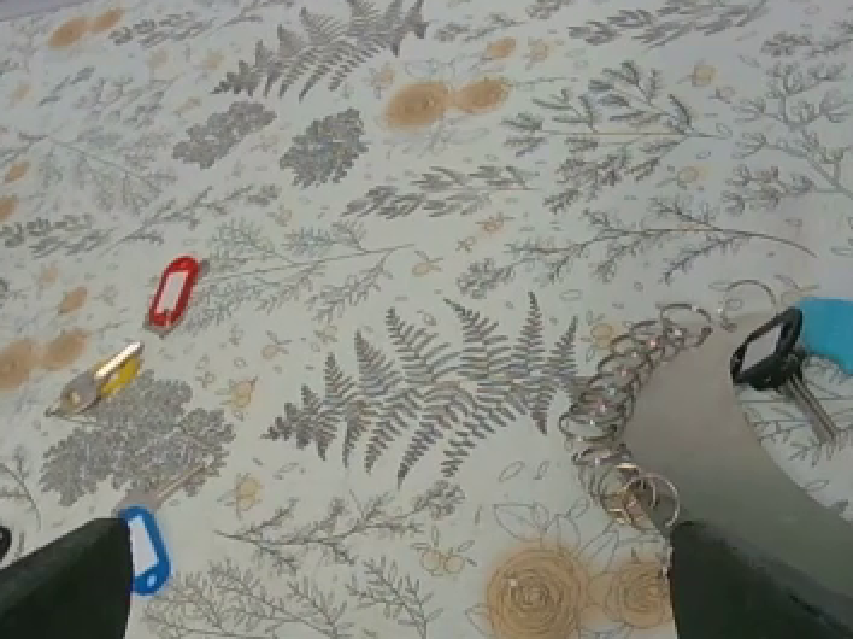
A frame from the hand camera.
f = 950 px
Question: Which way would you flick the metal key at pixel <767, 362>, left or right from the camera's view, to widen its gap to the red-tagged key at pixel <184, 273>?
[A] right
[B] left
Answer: [A]

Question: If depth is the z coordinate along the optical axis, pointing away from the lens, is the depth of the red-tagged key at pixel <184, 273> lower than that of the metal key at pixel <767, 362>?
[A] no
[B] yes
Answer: [A]

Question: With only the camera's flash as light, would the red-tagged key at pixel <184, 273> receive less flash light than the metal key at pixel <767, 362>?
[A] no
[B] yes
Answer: [B]

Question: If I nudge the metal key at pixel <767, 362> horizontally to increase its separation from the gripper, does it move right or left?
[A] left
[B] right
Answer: [B]

